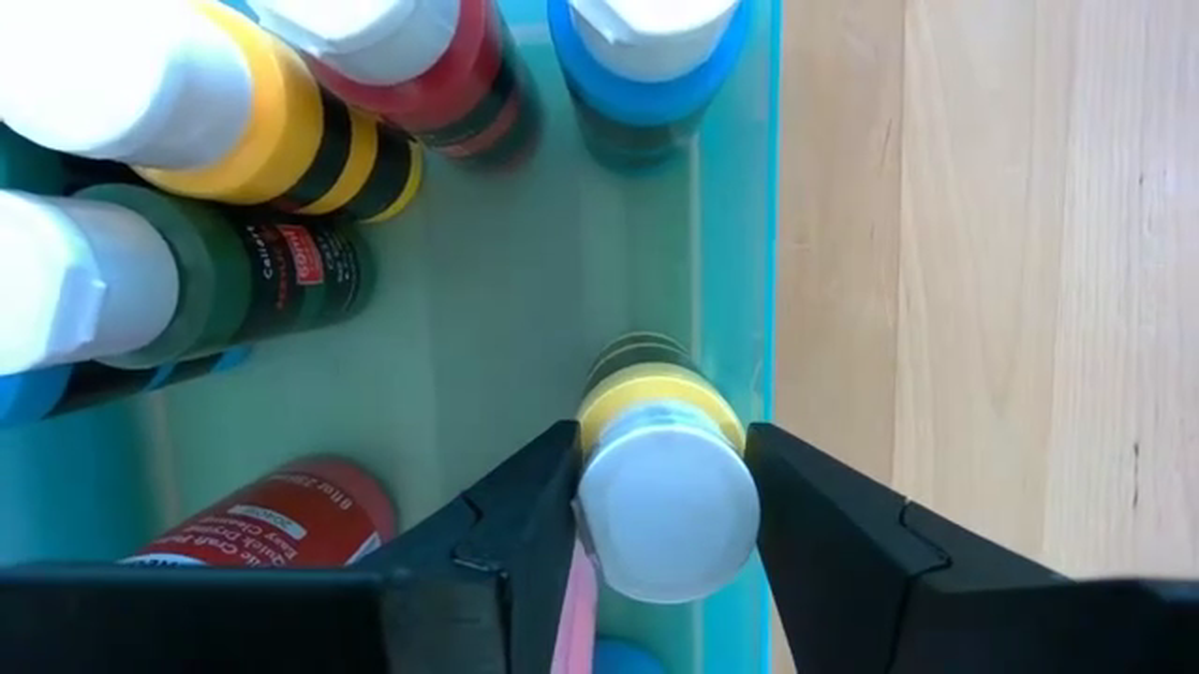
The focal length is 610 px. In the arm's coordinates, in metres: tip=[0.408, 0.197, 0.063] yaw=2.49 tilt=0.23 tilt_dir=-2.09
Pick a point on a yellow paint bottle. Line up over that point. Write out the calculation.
Yellow paint bottle: pixel (667, 493)
Where the gripper would land: (661, 448)
Gap right in the image: about -0.001 m
Gap up in the image: about 0.001 m
Image right, in the arm's axes = (cos(yaw), sin(yaw)) = (cos(2.49), sin(2.49)) = (-0.795, 0.606)
Image up, in the arm's axes = (-sin(yaw), cos(yaw)) = (-0.606, -0.795)
Move = gap right * image right + gap up * image up = -0.001 * (-0.795, 0.606) + 0.001 * (-0.606, -0.795) = (0.000, -0.001) m
Goal = tip + move = (0.408, 0.197) + (0.000, -0.001) = (0.408, 0.196) m
Length of the move = sqrt(0.000^2 + (-0.001)^2) = 0.001 m
Lined up already (within 0.02 m)? 0.001 < 0.02, so yes
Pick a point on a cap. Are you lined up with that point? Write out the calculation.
Cap: pixel (381, 40)
Where the gripper would land: (661, 448)
Gap right in the image: about -0.038 m
Gap up in the image: about 0.063 m
Image right, in the arm's axes = (cos(yaw), sin(yaw)) = (cos(2.49), sin(2.49)) = (-0.795, 0.606)
Image up, in the arm's axes = (-sin(yaw), cos(yaw)) = (-0.606, -0.795)
Move = gap right * image right + gap up * image up = -0.038 * (-0.795, 0.606) + 0.063 * (-0.606, -0.795) = (-0.008, -0.073) m
Goal = tip + move = (0.408, 0.197) + (-0.008, -0.073) = (0.400, 0.124) m
Length of the move = sqrt((-0.008)^2 + (-0.073)^2) = 0.073 m
Lined up (within 0.02 m)? 0.073 >= 0.02, so no
